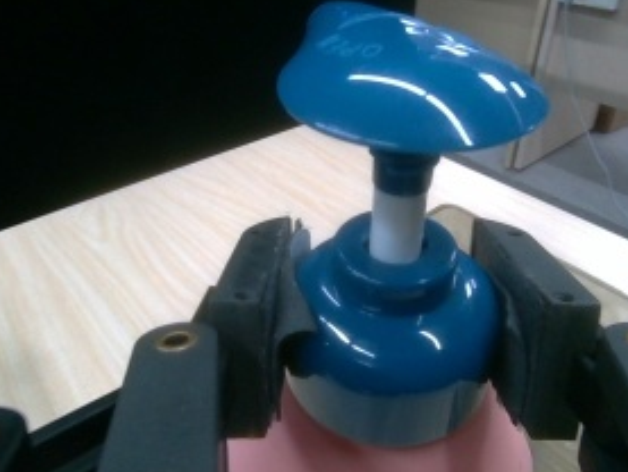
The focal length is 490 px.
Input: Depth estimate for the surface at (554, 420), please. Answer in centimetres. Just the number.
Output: 7
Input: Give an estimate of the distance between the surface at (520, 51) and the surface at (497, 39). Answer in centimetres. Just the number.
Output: 9
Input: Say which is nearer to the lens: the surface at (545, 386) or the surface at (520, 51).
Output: surface at (545, 386)
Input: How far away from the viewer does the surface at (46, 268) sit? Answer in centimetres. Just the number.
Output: 42
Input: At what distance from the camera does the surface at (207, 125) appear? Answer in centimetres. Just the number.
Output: 122
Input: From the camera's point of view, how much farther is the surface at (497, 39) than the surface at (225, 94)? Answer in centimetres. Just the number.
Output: 40
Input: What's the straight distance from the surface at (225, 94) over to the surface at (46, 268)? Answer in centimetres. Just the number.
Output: 88
